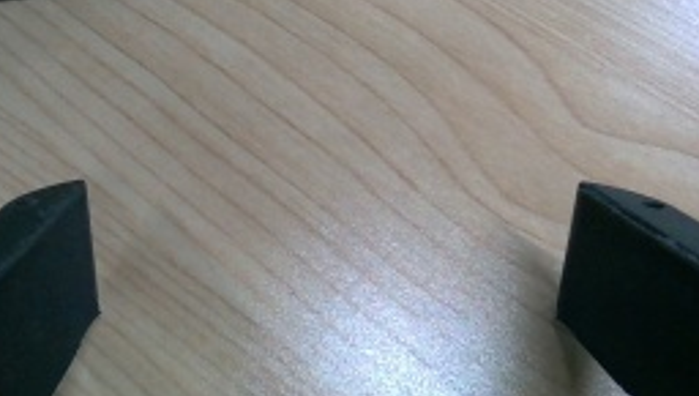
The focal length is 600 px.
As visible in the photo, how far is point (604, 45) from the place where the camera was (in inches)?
5.41

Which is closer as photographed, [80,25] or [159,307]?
[159,307]

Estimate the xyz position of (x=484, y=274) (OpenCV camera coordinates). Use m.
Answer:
(0.024, 0.014, 0.110)

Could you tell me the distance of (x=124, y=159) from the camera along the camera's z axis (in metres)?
0.112

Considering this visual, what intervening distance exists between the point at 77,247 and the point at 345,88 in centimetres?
6.6

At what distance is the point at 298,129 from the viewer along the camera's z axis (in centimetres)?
11.9

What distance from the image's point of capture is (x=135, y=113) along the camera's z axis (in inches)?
4.62

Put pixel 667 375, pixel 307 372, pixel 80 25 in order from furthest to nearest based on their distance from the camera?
pixel 80 25 → pixel 307 372 → pixel 667 375

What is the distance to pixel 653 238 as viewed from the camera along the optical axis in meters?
0.077

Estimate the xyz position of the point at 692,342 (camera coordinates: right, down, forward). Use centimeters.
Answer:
(3.8, 1.6, 7.3)

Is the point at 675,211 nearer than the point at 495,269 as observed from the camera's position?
Yes

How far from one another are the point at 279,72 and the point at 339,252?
0.138ft

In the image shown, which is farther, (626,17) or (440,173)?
(626,17)

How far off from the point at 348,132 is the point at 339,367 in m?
0.046

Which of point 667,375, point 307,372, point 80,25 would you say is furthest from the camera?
point 80,25

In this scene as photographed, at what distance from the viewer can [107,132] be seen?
114 mm

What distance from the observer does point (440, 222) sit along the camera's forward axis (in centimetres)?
11.4

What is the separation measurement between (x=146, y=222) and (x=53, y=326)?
0.119ft

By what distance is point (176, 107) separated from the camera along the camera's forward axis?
0.389 feet

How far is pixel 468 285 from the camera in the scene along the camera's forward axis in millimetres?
109

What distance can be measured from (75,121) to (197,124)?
1.00 inches

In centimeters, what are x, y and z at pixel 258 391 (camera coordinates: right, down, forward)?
(-1.5, 3.2, 9.6)

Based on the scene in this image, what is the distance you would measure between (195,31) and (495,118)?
0.067 meters
